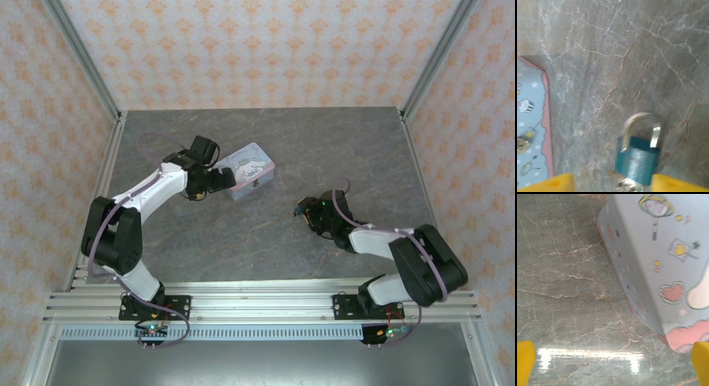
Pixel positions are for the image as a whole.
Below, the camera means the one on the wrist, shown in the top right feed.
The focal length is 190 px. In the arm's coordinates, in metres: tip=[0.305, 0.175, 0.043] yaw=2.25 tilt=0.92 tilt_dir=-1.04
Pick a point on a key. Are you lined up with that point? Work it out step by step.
Key: pixel (628, 188)
Spot straight below the gripper: (646, 166)
Offset right in the image ≈ -0.020 m
Offset up in the image ≈ -0.033 m
Image right, in the arm's axes = (cos(yaw), sin(yaw)) = (cos(2.25), sin(2.25)) = (-0.628, 0.778)
Image up, in the arm's axes = (-sin(yaw), cos(yaw)) = (-0.778, -0.628)
Move = offset right × image right + offset up × image up = -0.020 × (-0.628, 0.778) + (-0.033) × (-0.778, -0.628) = (0.038, 0.005) m
New position = tip + move = (0.305, 0.175) + (0.038, 0.005) = (0.343, 0.180) m
Length of the move = √(0.038² + 0.005²) = 0.038 m
Lined up (within 0.02 m)? 0.038 ≥ 0.02, so no
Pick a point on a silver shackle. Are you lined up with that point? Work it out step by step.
Silver shackle: pixel (643, 126)
Spot straight below the gripper: (646, 166)
Offset right in the image ≈ -0.012 m
Offset up in the image ≈ 0.019 m
Image right, in the arm's axes = (cos(yaw), sin(yaw)) = (cos(2.25), sin(2.25)) = (-0.628, 0.778)
Image up, in the arm's axes = (-sin(yaw), cos(yaw)) = (-0.778, -0.628)
Move = offset right × image right + offset up × image up = -0.012 × (-0.628, 0.778) + 0.019 × (-0.778, -0.628) = (-0.007, -0.021) m
New position = tip + move = (0.305, 0.175) + (-0.007, -0.021) = (0.298, 0.154) m
Length of the move = √((-0.007)² + (-0.021)²) = 0.022 m
Lined up (within 0.02 m)? 0.022 ≥ 0.02, so no
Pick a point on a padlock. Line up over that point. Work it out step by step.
Padlock: pixel (636, 163)
Spot straight below the gripper: (646, 166)
Offset right in the image ≈ -0.005 m
Offset up in the image ≈ 0.000 m
Image right, in the arm's axes = (cos(yaw), sin(yaw)) = (cos(2.25), sin(2.25)) = (-0.628, 0.778)
Image up, in the arm's axes = (-sin(yaw), cos(yaw)) = (-0.778, -0.628)
Move = offset right × image right + offset up × image up = -0.005 × (-0.628, 0.778) + 0.000 × (-0.778, -0.628) = (0.003, -0.004) m
New position = tip + move = (0.305, 0.175) + (0.003, -0.004) = (0.308, 0.171) m
Length of the move = √(0.003² + (-0.004)²) = 0.005 m
Lined up before moving (within 0.02 m)? 0.005 < 0.02, so yes
